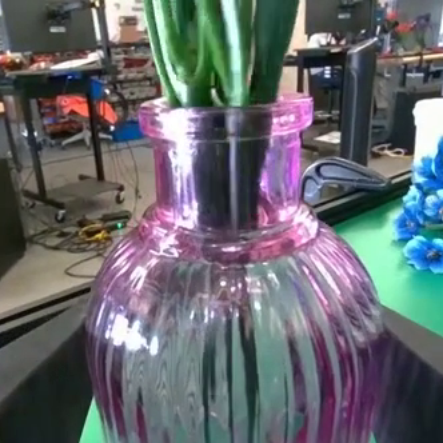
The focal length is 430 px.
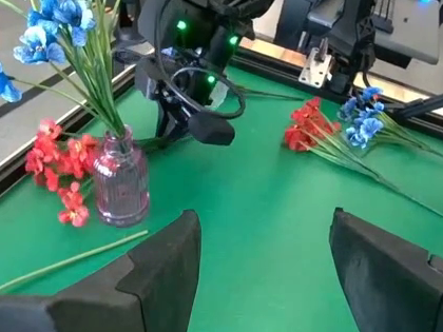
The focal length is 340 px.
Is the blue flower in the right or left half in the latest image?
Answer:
Left
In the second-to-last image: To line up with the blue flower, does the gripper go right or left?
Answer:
Right
